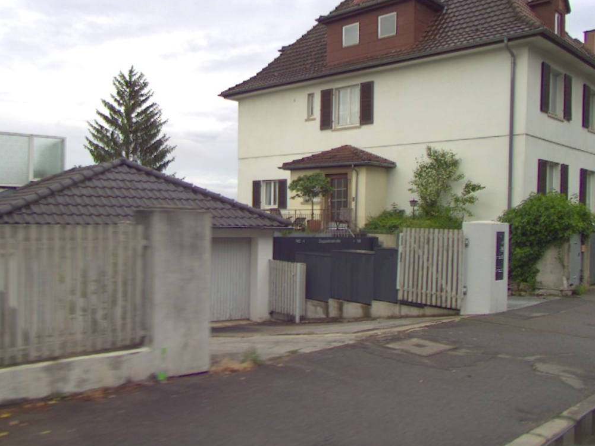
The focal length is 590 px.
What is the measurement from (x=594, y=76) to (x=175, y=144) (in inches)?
942

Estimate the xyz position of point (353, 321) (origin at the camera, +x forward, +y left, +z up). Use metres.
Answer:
(10.63, -0.93, -1.65)

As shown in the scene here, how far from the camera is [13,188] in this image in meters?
16.3

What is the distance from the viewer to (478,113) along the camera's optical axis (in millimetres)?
21270

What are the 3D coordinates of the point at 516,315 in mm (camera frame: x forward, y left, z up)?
(10260, -3398, -1414)

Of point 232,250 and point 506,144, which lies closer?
point 232,250

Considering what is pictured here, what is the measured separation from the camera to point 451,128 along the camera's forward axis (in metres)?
21.8

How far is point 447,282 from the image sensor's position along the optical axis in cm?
1114

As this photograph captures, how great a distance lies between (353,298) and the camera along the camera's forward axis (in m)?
13.1

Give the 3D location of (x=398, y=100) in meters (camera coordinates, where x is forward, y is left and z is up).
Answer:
(22.97, -3.59, 4.36)

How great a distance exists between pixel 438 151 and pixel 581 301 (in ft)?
36.5

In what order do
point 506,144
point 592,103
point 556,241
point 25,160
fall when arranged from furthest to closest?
point 592,103, point 506,144, point 25,160, point 556,241

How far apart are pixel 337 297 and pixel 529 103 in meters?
10.6

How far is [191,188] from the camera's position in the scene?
14093 millimetres

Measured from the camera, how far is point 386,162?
22.4 metres

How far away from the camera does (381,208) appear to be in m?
22.8

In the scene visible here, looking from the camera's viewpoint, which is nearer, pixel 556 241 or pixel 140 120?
pixel 556 241

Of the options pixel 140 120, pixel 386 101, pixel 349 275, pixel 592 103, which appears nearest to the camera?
pixel 349 275

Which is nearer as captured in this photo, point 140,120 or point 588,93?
point 588,93

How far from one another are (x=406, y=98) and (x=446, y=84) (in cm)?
149

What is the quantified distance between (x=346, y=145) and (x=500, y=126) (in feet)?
18.5

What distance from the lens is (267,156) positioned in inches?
1059

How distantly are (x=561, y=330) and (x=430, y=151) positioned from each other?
1325 cm
